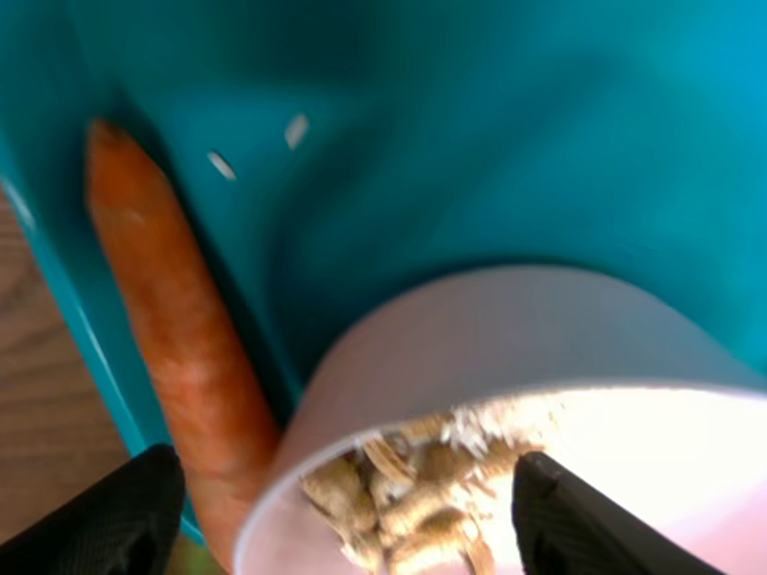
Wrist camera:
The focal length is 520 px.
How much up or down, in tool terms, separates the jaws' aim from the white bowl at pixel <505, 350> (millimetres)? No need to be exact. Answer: Should be 24mm up.
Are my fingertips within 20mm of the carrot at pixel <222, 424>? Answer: No
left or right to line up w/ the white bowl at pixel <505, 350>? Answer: For the white bowl at pixel <505, 350>, it's right.
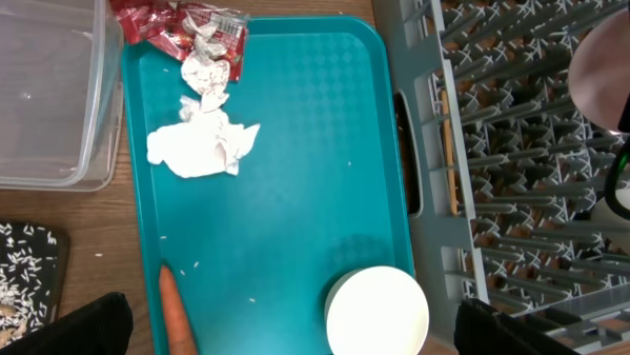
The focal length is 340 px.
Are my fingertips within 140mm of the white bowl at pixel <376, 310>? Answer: No
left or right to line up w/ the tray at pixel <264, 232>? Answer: For the tray at pixel <264, 232>, it's left.
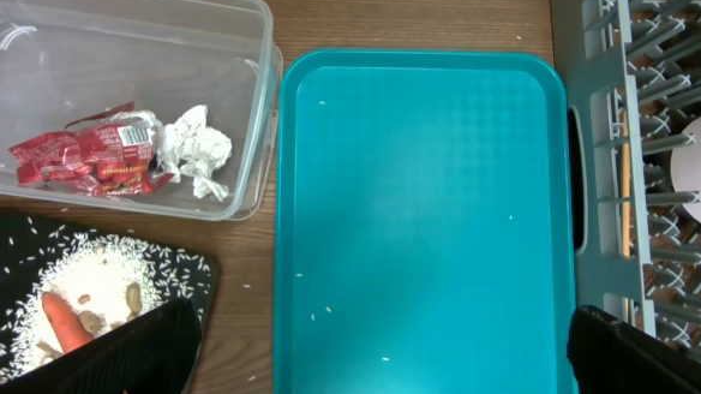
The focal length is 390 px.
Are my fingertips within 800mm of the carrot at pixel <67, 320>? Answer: Yes
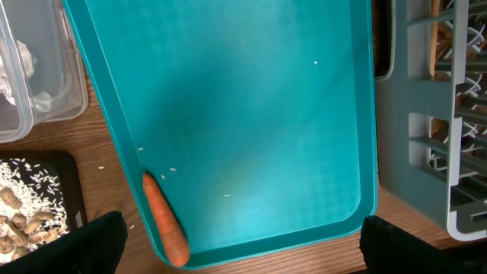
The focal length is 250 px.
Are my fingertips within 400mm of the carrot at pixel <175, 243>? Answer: Yes
